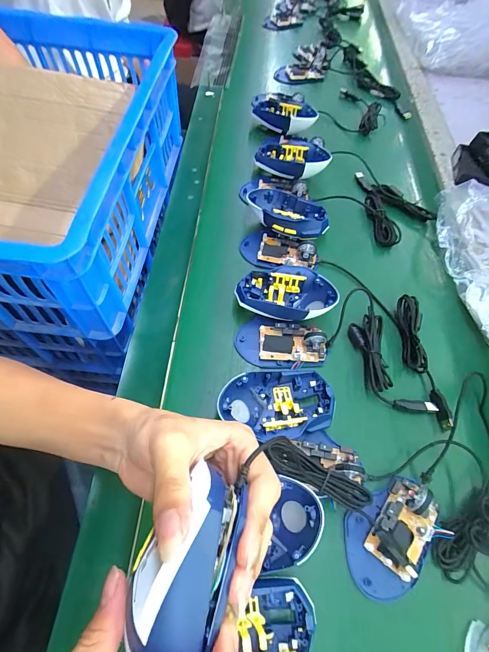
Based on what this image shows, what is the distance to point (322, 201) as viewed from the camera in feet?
1.755

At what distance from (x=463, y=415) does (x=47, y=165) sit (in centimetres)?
60.4

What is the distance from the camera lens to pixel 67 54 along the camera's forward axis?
543 mm

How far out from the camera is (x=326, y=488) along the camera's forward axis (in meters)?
0.287

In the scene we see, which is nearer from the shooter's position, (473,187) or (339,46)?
(473,187)

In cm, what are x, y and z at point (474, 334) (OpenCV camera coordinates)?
(29.7, 1.2, 43.4)

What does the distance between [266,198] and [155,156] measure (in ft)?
0.599

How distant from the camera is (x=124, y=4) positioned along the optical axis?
945mm

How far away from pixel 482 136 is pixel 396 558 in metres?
0.675

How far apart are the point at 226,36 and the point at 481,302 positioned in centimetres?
81.9

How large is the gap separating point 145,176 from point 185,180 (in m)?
0.082

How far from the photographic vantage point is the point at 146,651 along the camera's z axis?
0.485ft

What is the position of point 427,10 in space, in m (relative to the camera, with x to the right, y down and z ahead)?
(0.442, -0.762, 0.840)

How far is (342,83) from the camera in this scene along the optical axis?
74.2 centimetres

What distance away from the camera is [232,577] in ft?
0.500

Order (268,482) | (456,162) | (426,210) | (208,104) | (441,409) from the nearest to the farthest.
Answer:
(268,482) → (441,409) → (426,210) → (456,162) → (208,104)

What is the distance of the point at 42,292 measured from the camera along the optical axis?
355 mm

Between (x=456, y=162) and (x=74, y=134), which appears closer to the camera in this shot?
(x=74, y=134)

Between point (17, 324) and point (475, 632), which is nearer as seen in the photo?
point (475, 632)

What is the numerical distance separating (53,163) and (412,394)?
55.2 cm

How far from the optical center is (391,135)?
70.4 centimetres

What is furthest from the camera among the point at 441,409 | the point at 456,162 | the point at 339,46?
the point at 339,46

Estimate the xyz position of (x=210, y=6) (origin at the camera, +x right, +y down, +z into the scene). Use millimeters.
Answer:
(-121, -1137, 1229)
